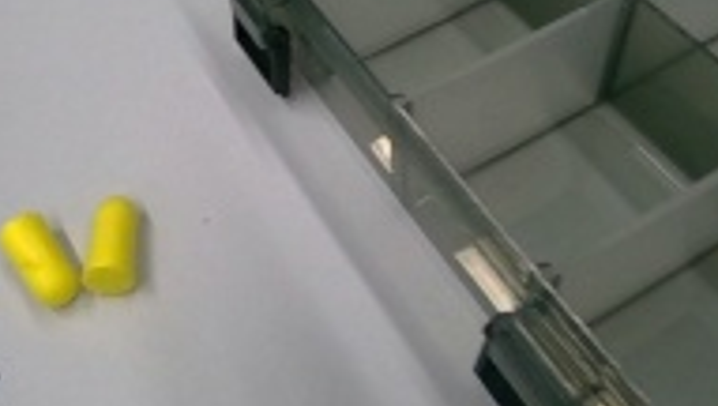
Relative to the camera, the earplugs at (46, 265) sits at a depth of 195 millimetres.
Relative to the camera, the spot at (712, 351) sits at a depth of 185 millimetres.
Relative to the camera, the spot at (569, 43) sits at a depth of 191 millimetres.
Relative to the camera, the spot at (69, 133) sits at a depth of 228 millimetres.
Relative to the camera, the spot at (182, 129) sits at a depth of 227 millimetres.
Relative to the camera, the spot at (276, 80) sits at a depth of 219 millimetres.
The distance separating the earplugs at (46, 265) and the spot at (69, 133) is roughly 49 millimetres.
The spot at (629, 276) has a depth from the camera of 179 millimetres.
